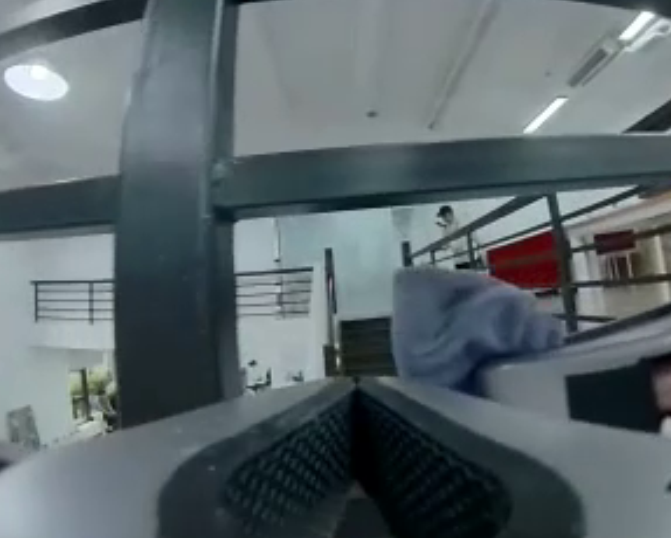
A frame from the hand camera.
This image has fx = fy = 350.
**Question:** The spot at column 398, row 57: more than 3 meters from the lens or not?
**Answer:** yep

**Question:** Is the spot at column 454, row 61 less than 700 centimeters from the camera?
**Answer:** yep

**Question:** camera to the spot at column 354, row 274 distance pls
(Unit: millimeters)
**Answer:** Looks like 7985 millimeters.

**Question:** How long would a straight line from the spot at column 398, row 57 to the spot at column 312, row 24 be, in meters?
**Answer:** 1.372 meters

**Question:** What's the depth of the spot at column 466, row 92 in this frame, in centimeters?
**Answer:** 505.5 centimeters or so.

